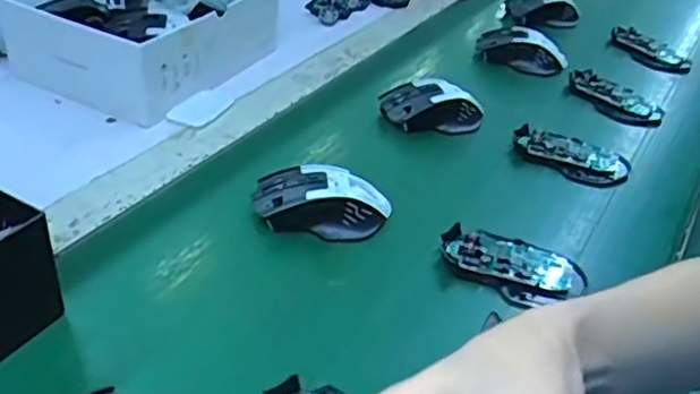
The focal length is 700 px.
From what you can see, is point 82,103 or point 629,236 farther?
point 82,103

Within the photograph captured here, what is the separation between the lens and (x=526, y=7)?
3.336 feet

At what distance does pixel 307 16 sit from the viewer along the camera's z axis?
0.968m

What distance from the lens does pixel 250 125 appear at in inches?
28.22

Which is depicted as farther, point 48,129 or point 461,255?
point 48,129

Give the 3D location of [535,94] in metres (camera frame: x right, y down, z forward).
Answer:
(0.215, -0.119, 0.810)

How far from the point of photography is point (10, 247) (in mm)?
431

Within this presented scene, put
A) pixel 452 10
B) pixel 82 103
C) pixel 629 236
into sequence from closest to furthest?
pixel 629 236 → pixel 82 103 → pixel 452 10

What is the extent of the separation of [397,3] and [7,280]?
2.406ft

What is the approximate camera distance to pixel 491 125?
0.738 meters

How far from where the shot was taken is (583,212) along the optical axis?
644mm

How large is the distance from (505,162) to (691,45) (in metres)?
0.431

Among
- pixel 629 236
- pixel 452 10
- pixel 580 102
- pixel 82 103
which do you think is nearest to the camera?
pixel 629 236

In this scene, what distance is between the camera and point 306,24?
94.7 cm

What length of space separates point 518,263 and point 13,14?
1.793ft

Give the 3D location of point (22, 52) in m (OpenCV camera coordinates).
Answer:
(-0.340, -0.150, 0.724)

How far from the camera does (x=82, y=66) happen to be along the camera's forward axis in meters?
0.691

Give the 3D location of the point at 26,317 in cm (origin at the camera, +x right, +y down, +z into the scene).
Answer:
(-20.8, 7.7, 44.9)

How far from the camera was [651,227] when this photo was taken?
64.3 centimetres

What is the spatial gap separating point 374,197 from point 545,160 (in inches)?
8.13

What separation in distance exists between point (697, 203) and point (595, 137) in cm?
11.9

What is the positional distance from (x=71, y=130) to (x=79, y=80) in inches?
2.24

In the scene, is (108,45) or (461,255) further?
(108,45)
